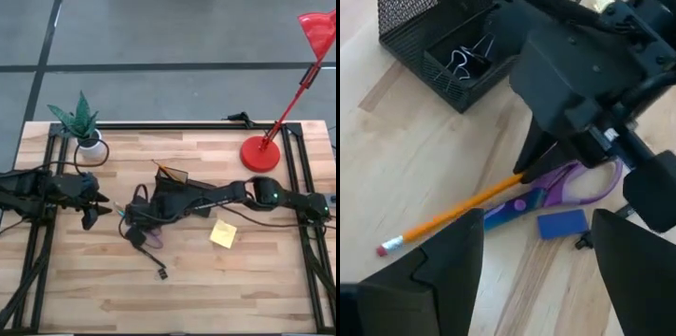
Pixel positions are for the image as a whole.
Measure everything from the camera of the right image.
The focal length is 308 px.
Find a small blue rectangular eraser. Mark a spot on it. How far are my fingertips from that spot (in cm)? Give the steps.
Where the fingertips would meet: at (540, 222), depth ≈ 11.0 cm
Small blue rectangular eraser: at (561, 224), depth ≈ 26.7 cm
Ahead = object depth − fingertip depth = 26.7 − 11.0 = 15.7 cm
Right of the fingertips ≈ 3.3 cm
Down from the fingertips ≈ 3.0 cm
Distance = √(ahead² + right² + down²) = √(15.7² + 3.3² + 3.0²) = 16.3 cm
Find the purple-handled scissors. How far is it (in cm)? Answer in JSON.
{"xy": [571, 182], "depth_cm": 29.1}
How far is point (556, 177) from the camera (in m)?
0.282
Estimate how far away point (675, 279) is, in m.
0.061
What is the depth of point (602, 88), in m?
0.146
